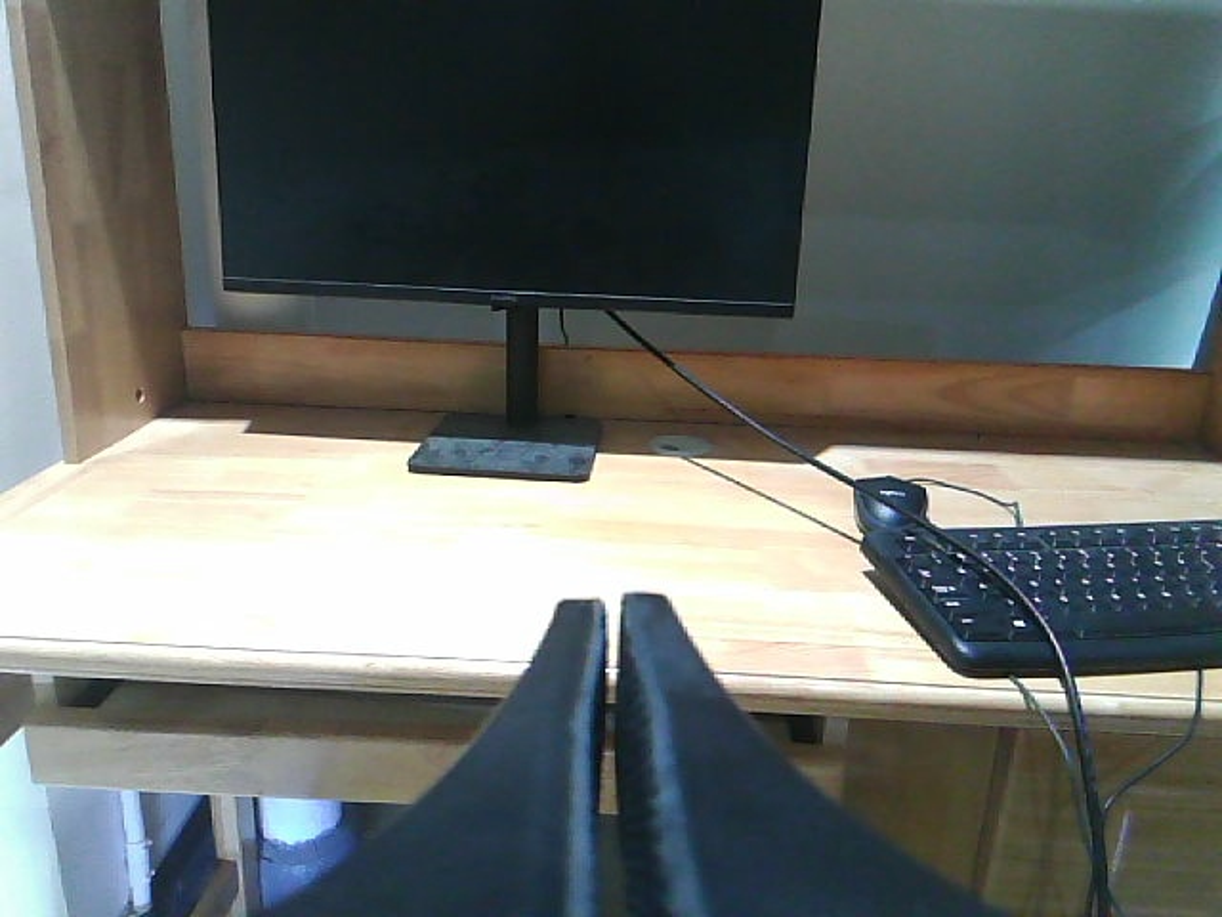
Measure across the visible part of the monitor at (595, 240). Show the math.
Physical span: about 53.4 cm
Edges: (222, 240), (800, 240)
Span in pixels = 800 - 222 = 578 px
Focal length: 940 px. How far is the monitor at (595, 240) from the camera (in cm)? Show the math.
Distance = focal length * physical span / span in pixels = 940 * 53.4 / 578 = 86.8 cm
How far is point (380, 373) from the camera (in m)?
1.056
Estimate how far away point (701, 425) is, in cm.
105.4
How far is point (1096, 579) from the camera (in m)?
0.674
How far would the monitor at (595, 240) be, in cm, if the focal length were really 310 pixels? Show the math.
Distance = focal length * physical span / span in pixels = 310 * 53.4 / 578 = 28.6 cm
